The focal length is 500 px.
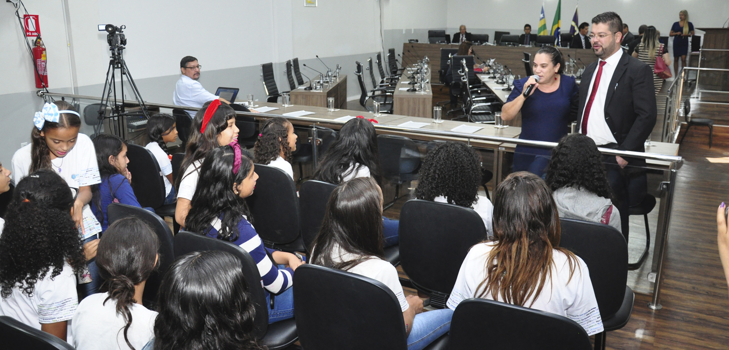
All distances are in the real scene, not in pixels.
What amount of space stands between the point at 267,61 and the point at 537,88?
664 cm

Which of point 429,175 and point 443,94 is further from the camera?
point 443,94

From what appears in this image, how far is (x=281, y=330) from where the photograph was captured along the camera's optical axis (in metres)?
1.94

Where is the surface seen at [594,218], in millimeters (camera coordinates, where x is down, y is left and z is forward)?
(203, -1088, 2373)

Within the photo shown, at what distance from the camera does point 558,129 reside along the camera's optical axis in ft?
11.0

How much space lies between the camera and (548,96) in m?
3.33

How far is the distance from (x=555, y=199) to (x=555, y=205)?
87cm

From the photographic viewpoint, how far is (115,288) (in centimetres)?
142

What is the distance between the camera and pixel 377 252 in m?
1.78

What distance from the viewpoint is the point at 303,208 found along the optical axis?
2662 millimetres

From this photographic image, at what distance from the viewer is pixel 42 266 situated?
1.62 metres

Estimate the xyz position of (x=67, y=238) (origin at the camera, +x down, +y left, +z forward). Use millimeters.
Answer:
(216, 1004, 1695)

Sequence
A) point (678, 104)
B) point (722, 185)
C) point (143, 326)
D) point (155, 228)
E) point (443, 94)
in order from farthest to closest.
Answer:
point (443, 94) → point (678, 104) → point (722, 185) → point (155, 228) → point (143, 326)

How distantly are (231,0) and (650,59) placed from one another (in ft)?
23.0

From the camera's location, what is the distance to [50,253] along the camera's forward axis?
5.38 ft

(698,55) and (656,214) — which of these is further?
(698,55)

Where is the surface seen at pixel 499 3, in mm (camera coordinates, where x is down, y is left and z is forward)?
(-5937, -4660, 17344)

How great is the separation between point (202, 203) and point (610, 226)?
1.62m

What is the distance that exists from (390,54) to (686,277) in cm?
942

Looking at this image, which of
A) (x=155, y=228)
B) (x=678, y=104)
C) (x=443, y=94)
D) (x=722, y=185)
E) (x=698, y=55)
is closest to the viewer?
(x=155, y=228)

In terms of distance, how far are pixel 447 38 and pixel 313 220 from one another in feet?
41.2

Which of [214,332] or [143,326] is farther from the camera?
[143,326]

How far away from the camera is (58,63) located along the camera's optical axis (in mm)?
5770
